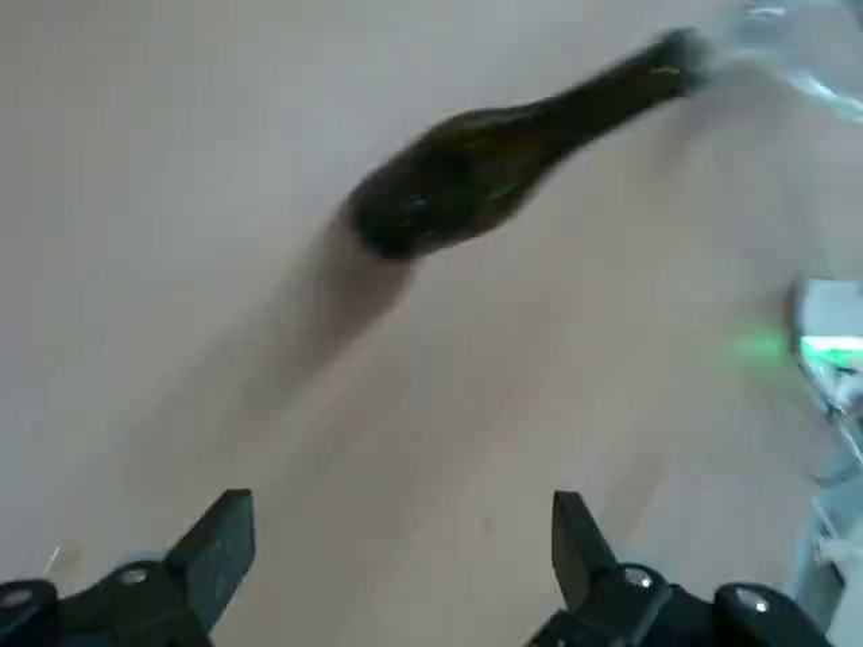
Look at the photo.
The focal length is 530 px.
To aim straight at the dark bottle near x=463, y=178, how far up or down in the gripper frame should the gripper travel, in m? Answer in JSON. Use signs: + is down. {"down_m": -0.126}
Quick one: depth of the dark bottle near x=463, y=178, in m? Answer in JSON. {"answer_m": 0.343}
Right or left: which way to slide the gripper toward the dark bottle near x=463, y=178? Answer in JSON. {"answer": "right"}
